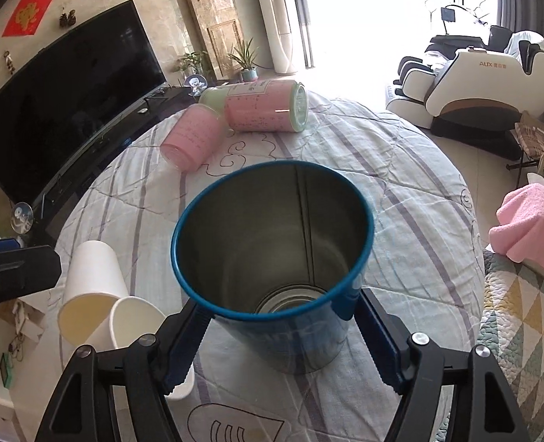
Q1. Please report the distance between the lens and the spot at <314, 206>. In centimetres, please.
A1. about 9.6 cm

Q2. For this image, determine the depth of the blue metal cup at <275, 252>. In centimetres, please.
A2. about 11.7 cm

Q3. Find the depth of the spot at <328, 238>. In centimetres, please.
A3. about 10.3 cm

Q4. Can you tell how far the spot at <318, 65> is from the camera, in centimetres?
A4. about 236.1 cm

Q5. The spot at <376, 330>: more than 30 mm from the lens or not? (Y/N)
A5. Y

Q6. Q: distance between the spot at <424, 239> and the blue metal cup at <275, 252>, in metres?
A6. about 0.130 m

